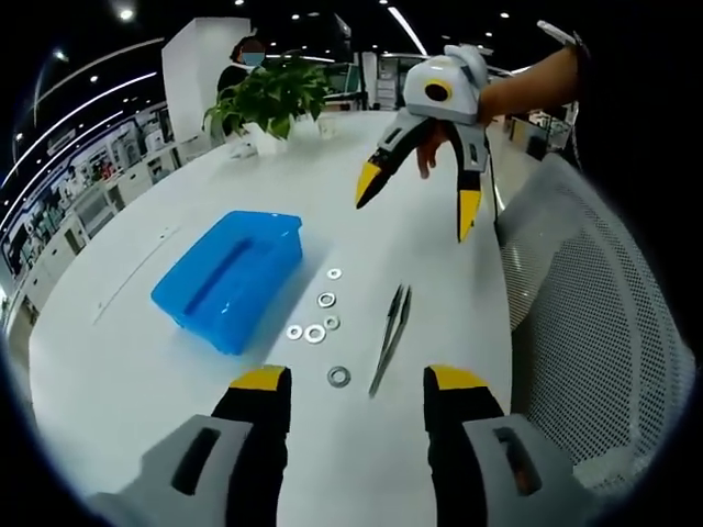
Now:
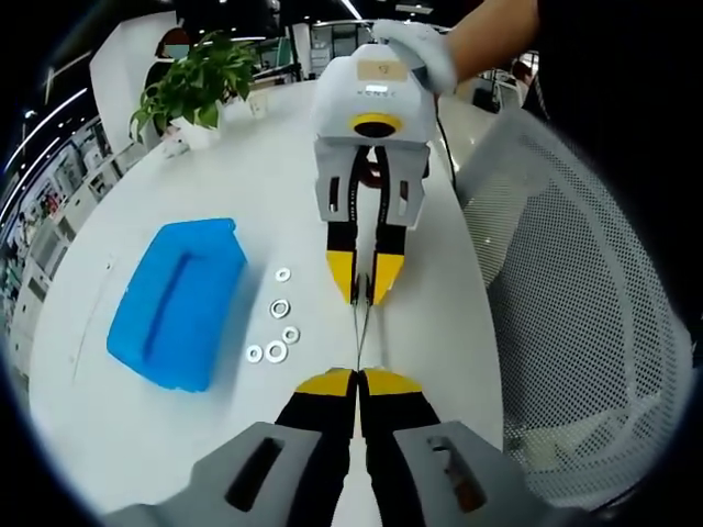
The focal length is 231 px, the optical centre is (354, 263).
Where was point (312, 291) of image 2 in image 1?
[358, 291]
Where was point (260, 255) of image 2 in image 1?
[316, 255]
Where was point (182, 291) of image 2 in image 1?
[237, 270]
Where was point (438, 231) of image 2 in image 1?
[476, 261]
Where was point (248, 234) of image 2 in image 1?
[308, 236]
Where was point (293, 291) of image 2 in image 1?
[342, 288]
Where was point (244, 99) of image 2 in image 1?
[314, 118]
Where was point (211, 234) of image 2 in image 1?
[277, 226]
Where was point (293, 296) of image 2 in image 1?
[341, 293]
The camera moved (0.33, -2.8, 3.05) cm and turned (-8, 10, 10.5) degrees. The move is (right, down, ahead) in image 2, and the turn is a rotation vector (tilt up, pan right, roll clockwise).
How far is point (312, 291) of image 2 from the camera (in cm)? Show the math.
Match in image 1: (358, 291)
Lens distortion: small
Corrected for the turn = (358, 291) rotated by (8, -10, -10.5) degrees = (320, 261)
Parallax in y = 261 − 291 = -30 px
Pixels from centre = 261 − 263 = -2 px
Depth = (focal length × move down − pixels from centre × move ahead) / parallax = (231 × (-2.8) − (-2) × 3.05) / (-30) = (-646.8 − (-6.1)) / (-30) = -640.7 / (-30) = 21.4 cm
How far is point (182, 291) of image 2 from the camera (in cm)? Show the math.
Match in image 1: (237, 270)
Lens distortion: too large to triangulate
Depth by eye ≈ 21.0 cm
